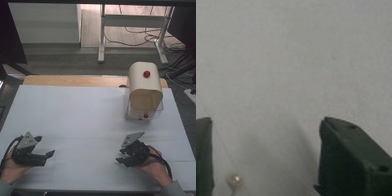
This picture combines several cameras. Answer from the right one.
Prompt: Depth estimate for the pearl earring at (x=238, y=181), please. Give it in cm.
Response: 11.5 cm

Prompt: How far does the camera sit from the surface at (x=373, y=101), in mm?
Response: 133 mm

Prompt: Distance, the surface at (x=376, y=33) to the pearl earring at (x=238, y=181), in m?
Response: 0.083 m

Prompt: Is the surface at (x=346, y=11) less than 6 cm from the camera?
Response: no

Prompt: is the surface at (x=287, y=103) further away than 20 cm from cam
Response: no

